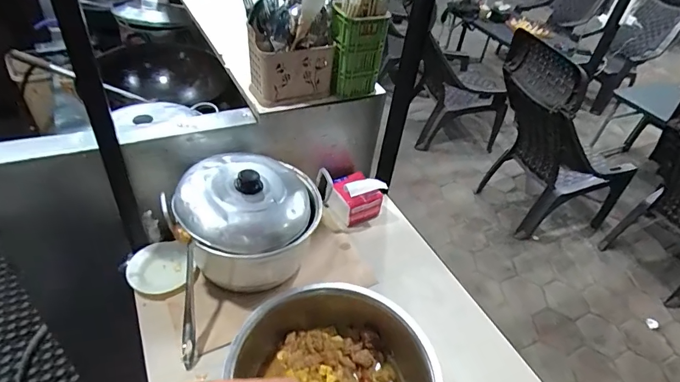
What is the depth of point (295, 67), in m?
0.784
